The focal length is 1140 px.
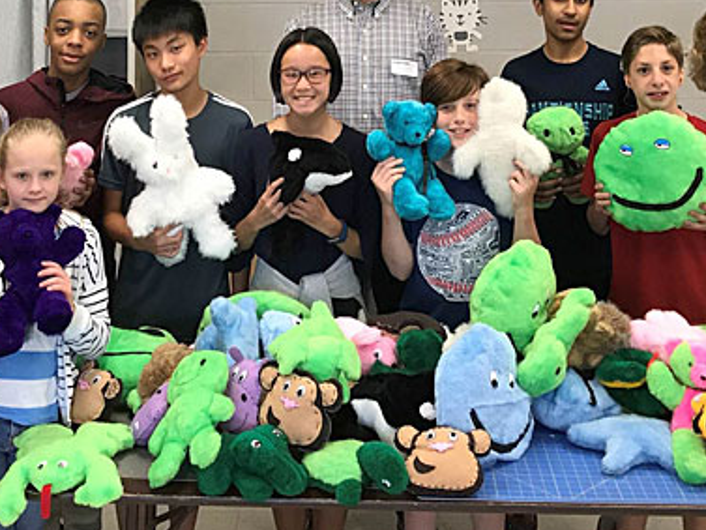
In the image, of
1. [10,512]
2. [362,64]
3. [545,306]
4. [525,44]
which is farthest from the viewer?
[525,44]

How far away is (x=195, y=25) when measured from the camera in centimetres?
297

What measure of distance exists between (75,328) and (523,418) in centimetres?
98

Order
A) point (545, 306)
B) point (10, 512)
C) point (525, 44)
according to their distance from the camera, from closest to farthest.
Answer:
point (10, 512), point (545, 306), point (525, 44)

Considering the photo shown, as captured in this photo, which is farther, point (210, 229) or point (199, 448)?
point (210, 229)

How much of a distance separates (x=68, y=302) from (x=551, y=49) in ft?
5.36

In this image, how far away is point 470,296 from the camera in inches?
109

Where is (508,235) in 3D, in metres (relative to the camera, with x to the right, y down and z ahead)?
(0.39, -0.08, 2.92)

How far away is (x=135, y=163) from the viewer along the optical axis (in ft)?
9.25

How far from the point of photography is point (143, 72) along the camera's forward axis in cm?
403

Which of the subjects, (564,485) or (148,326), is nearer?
(564,485)

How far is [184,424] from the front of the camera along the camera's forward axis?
7.55 ft

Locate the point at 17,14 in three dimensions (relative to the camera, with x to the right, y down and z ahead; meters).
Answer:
(-1.20, -0.90, 4.03)

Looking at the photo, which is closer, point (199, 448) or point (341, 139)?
point (199, 448)

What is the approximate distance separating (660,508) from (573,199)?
1.08m

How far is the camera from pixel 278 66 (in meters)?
2.88

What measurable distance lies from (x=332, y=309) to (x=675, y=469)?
0.95 metres

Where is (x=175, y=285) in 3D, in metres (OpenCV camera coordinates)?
(-0.46, 0.05, 2.94)

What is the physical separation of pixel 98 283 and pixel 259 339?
390 millimetres

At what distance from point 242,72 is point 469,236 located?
201 cm

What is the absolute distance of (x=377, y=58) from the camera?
3.44m

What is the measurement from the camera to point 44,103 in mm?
3179

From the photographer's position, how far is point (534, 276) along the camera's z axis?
2574 mm
